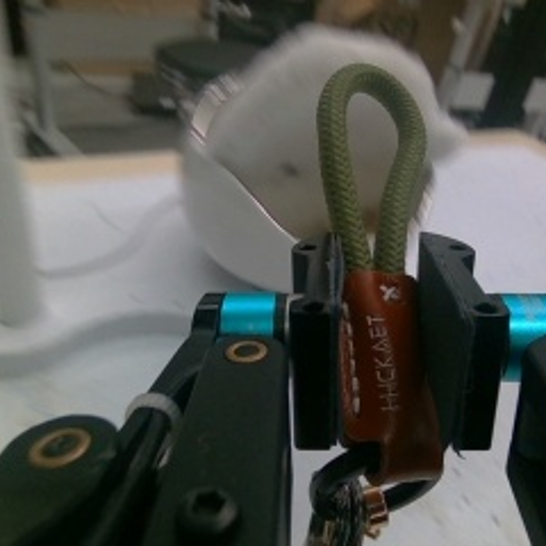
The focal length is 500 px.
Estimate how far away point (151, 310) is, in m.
0.251
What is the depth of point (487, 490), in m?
0.224
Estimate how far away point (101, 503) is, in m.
0.054
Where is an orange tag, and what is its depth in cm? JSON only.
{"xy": [390, 417], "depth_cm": 9.0}
